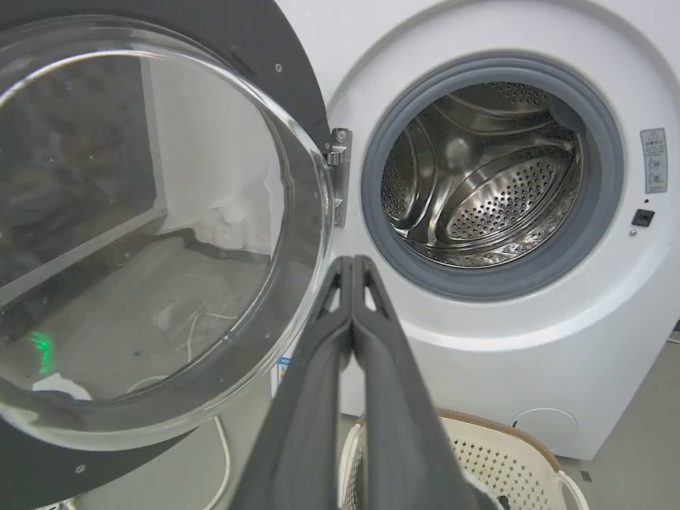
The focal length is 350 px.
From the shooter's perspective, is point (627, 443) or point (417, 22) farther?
point (627, 443)

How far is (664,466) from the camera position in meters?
0.605

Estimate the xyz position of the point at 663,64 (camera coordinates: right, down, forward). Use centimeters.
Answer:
(34.8, -20.6, 33.3)

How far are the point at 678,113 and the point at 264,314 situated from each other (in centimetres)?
51.0

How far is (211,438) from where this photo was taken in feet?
2.097

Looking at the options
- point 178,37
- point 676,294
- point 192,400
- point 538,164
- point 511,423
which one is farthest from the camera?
point 538,164

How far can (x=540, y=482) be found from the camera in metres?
0.472

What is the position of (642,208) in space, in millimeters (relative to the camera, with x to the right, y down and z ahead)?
(386, -59, 410)

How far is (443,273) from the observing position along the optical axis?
535 mm

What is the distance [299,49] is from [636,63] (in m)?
0.367

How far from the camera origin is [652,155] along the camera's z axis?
0.382 m

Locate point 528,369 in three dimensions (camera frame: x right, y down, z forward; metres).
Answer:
(0.292, 0.180, 0.525)

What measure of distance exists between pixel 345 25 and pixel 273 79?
14.2cm

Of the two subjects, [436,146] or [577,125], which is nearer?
[577,125]

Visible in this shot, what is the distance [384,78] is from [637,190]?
1.134 ft

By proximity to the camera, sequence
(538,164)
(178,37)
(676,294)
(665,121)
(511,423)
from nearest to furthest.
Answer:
(178,37) → (665,121) → (676,294) → (511,423) → (538,164)

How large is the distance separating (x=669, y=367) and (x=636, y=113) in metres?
0.836

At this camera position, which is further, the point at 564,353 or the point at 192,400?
the point at 564,353

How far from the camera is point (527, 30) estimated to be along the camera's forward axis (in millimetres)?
364

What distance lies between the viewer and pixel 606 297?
1.522 feet

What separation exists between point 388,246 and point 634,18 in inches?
15.02

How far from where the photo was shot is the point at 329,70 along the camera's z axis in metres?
0.414

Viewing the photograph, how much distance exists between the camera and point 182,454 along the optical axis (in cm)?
61.1
